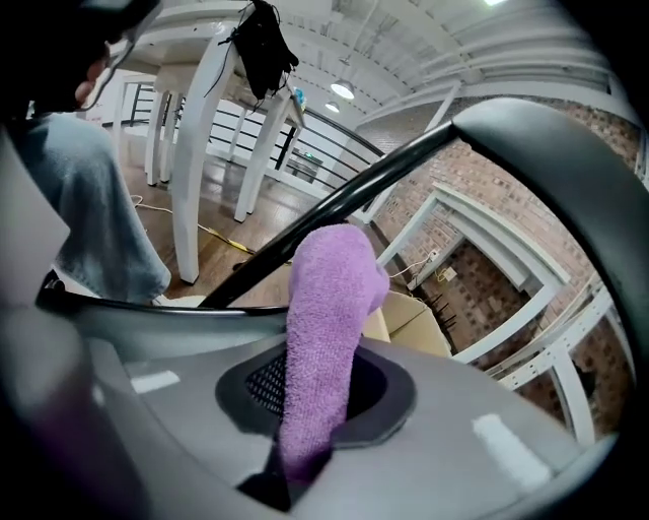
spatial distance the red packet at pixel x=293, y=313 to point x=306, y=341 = No red packet visible
point x=275, y=302 distance from lens = 62 cm
